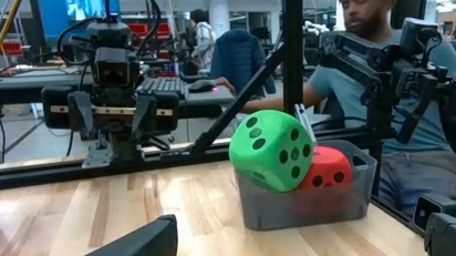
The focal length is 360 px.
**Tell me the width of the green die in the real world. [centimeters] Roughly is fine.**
Around 11 centimeters across.

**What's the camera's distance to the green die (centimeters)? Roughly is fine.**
Around 42 centimeters.

